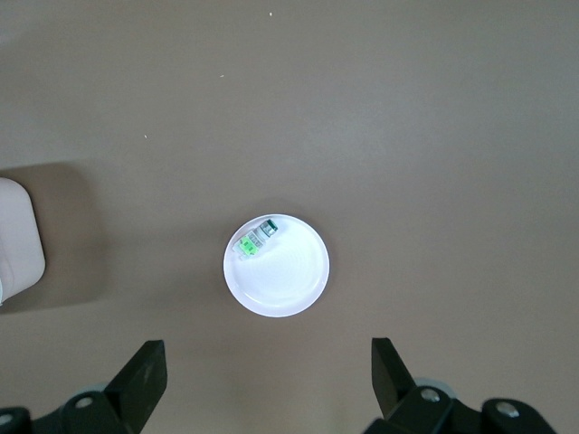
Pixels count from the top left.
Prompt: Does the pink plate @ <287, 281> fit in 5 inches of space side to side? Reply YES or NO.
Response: NO.

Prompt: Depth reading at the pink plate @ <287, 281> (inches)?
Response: About 24.8 inches.

